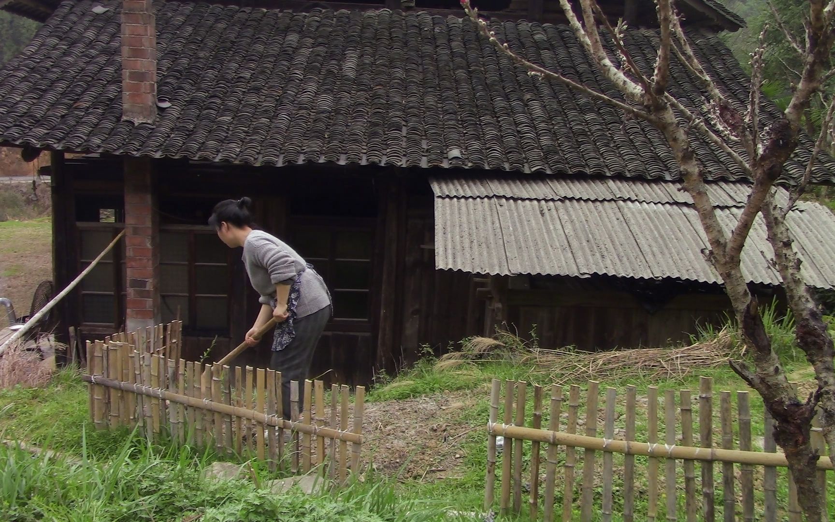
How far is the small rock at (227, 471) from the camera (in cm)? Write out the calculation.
Edges: (204, 470), (245, 471)
Actual span: about 22.6 cm
Span in the image = sqrt((245 - 204)^2 + (471 - 470)^2) = 41 px
Focal length: about 630 px
Distance from the camera = focal length * actual span / span in the image = 630 * 22.6 / 41 = 347.3 cm
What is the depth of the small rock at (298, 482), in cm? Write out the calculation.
Edges: (268, 488), (325, 482)
Actual span: about 30.8 cm
Span in the image = sqrt((325 - 268)^2 + (488 - 482)^2) = 57 px
Distance from the camera = focal length * actual span / span in the image = 630 * 30.8 / 57 = 340.4 cm
